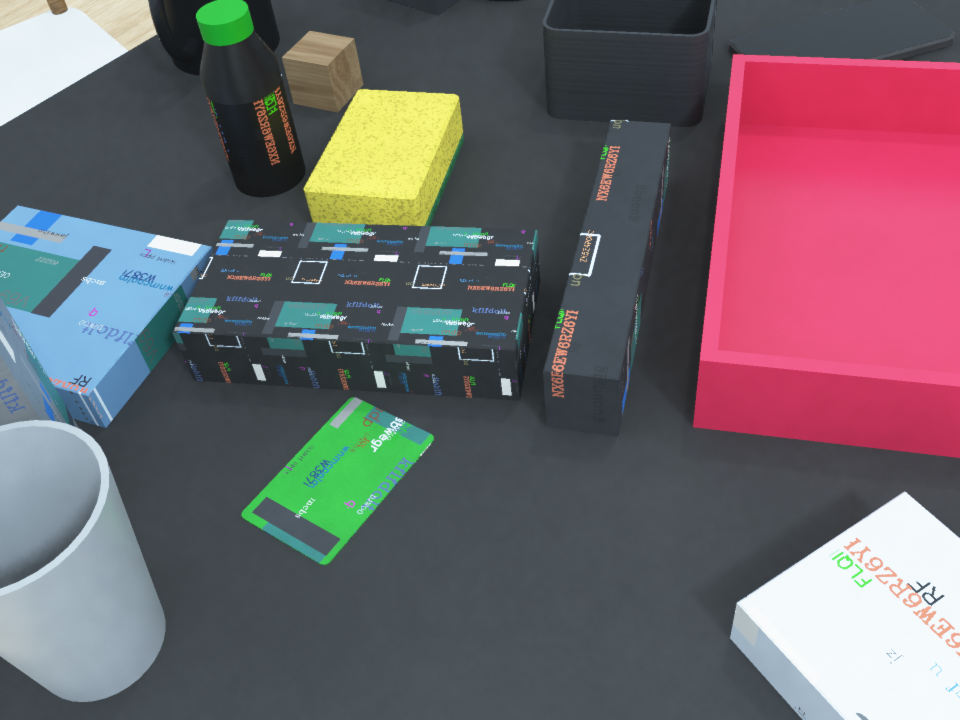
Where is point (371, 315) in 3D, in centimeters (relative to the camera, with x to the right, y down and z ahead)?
(-5.5, -2.2, 51.0)

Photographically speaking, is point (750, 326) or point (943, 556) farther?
point (750, 326)

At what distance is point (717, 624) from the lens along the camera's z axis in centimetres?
42.1

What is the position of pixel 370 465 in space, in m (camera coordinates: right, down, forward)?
(-0.053, 0.051, 0.493)

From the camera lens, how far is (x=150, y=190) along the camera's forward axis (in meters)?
0.665

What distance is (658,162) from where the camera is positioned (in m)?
0.567

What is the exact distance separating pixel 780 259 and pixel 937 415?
143 millimetres

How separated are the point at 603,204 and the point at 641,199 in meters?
0.021

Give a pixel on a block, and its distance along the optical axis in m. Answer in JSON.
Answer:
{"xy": [323, 71], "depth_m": 0.686}

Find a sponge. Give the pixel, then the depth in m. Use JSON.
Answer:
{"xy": [387, 159], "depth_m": 0.604}

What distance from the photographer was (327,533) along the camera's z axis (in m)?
0.468

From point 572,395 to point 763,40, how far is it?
366 mm

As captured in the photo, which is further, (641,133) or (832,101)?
(832,101)

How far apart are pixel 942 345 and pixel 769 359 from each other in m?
0.117

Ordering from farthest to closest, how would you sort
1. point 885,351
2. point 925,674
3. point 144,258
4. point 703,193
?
point 703,193, point 144,258, point 885,351, point 925,674

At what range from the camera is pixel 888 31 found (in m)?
0.700

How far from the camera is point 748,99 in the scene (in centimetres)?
63.7

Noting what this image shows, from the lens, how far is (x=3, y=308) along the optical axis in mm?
444

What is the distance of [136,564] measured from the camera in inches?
15.76
